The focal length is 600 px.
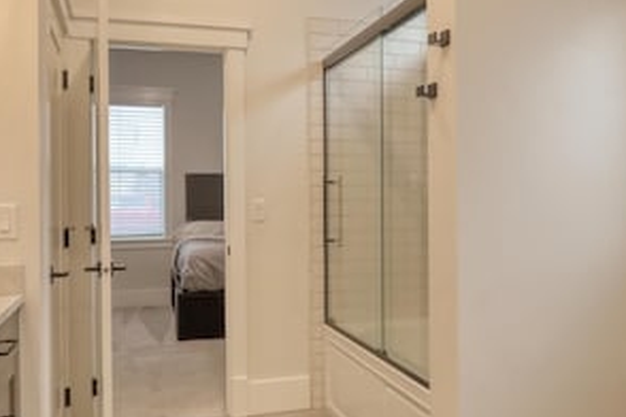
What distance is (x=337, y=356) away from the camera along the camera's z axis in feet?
11.0

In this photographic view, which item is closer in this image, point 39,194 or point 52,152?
point 39,194

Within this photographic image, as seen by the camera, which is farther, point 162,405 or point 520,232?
point 162,405

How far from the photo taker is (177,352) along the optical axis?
4.76 meters

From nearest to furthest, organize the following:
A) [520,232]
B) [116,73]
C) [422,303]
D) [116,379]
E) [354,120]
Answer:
[520,232] → [422,303] → [354,120] → [116,379] → [116,73]

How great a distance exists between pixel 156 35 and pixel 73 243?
119cm

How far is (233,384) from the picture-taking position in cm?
337

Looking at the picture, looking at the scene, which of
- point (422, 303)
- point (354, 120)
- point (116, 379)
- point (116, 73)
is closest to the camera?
point (422, 303)

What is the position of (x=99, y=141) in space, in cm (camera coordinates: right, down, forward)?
(-92, -29, 258)

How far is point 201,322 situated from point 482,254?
144 inches

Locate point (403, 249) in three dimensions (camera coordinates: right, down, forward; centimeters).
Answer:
(43, 20, 288)

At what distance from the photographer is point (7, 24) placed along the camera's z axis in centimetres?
204

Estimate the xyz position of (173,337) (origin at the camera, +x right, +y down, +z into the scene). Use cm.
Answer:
(-121, 111, 522)

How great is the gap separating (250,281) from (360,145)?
99 cm

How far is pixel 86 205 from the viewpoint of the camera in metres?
3.02

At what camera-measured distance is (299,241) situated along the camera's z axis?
3.51 meters

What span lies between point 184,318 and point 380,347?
2.58 meters

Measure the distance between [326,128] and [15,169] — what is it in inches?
74.1

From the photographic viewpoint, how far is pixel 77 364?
10.0 ft

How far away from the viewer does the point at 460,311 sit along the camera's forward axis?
1866 millimetres

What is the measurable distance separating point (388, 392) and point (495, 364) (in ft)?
3.02

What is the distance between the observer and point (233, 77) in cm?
337

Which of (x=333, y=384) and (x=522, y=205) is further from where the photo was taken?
(x=333, y=384)
